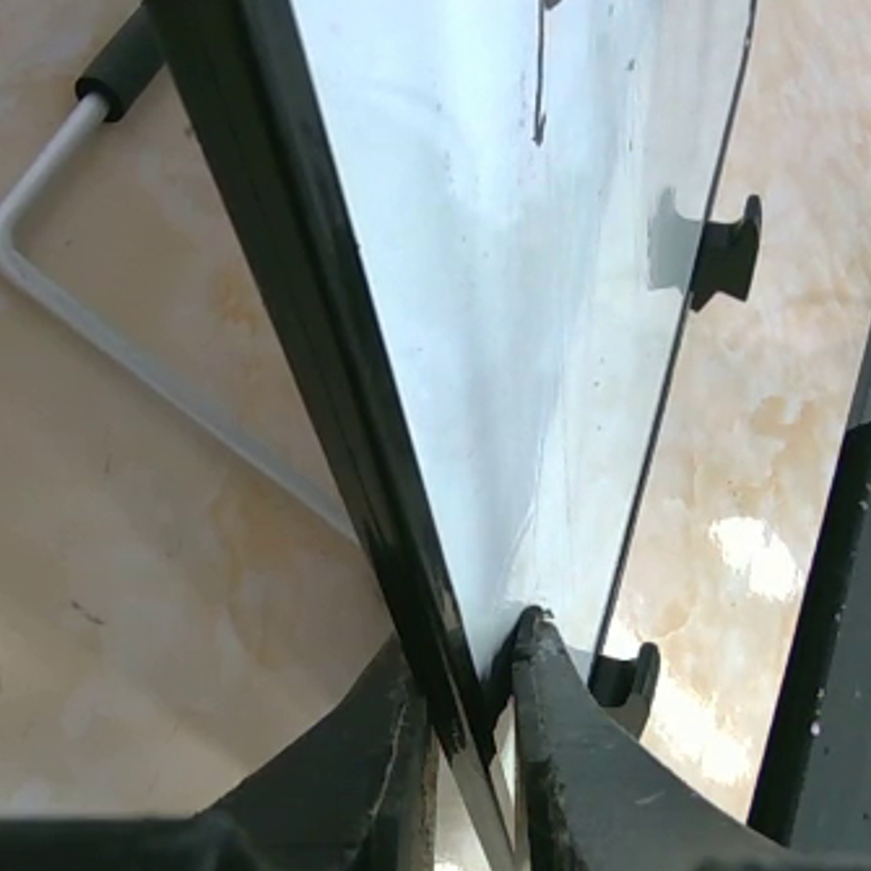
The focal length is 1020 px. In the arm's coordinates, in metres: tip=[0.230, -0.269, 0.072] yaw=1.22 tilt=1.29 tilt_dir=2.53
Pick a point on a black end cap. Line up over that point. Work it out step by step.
Black end cap: at (120, 66)
Where the gripper would land: (256, 696)
Error right in the picture ≈ -0.045 m
Error up in the picture ≈ 0.115 m
Picture right, in the arm's axes = (cos(yaw), sin(yaw)) = (cos(1.22), sin(1.22)) = (0.344, 0.939)
Picture up, in the arm's axes = (-sin(yaw), cos(yaw)) = (-0.939, 0.344)
Move = error right × picture right + error up × picture up = -0.045 × (0.344, 0.939) + 0.115 × (-0.939, 0.344) = (-0.123, -0.003) m
Goal = tip + move = (0.230, -0.269) + (-0.123, -0.003) = (0.107, -0.272) m
Distance to move = √((-0.123)² + (-0.003)²) = 0.123 m
Lined up before the move (within 0.02 m)? 0.123 ≥ 0.02, so no
